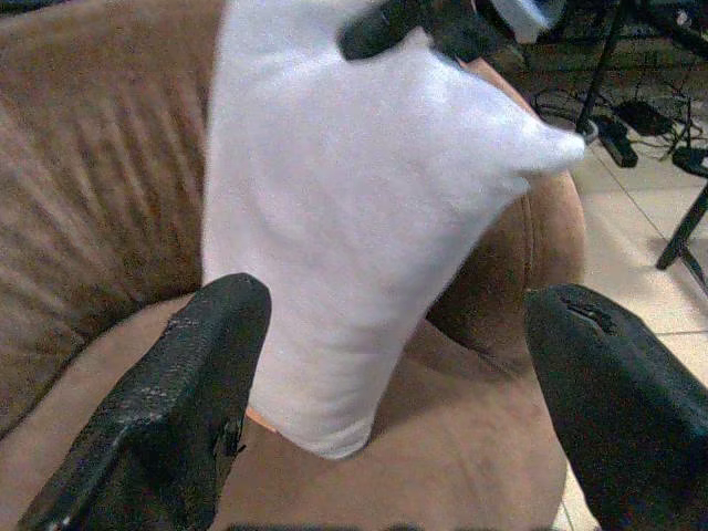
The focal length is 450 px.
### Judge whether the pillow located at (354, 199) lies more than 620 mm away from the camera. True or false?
false

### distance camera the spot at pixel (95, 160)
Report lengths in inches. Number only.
21.8

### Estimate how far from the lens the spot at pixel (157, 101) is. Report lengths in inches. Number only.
22.0

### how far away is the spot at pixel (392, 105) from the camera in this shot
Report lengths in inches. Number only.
9.9

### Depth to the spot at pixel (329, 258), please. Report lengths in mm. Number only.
321

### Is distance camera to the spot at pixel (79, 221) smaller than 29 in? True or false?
true

